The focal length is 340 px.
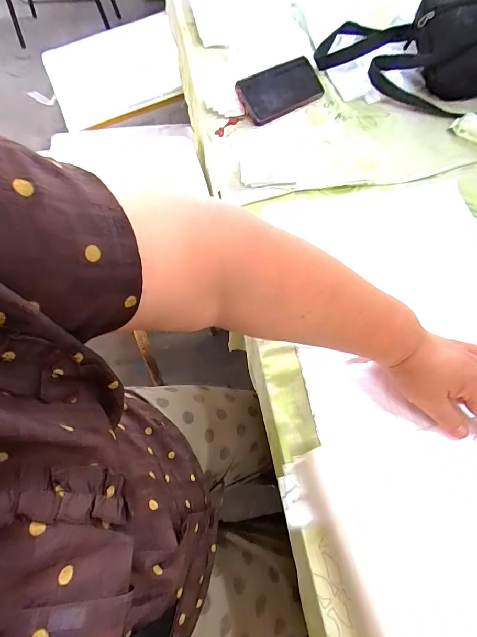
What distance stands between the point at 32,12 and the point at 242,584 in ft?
9.64

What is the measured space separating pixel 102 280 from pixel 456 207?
52.8 centimetres

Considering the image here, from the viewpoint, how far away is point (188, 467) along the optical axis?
0.38m

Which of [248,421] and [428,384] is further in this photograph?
[248,421]

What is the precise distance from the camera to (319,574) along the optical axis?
0.28 m

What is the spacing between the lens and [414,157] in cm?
56.5

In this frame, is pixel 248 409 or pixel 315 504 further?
pixel 248 409

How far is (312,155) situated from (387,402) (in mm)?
400

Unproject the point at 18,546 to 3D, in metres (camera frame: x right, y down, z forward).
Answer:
(-0.099, 0.103, 0.145)

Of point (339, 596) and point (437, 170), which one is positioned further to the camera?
point (437, 170)

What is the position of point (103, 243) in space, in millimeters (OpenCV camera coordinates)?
(-68, -37, 177)

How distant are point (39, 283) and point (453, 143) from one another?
69.2 cm

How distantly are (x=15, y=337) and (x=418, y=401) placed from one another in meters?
0.34

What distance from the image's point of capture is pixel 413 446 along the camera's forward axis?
1.118ft

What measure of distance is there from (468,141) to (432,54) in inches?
6.32

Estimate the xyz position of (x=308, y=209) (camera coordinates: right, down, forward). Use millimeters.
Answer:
(106, -159, 516)

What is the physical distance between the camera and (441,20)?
635mm

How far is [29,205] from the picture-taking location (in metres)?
0.15

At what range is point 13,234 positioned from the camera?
0.15m

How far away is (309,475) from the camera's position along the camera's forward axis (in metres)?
0.32

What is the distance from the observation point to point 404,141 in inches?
23.25

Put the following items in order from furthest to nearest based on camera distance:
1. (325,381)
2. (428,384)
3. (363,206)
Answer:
1. (363,206)
2. (325,381)
3. (428,384)

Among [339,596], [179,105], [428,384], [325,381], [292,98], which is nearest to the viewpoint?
[339,596]
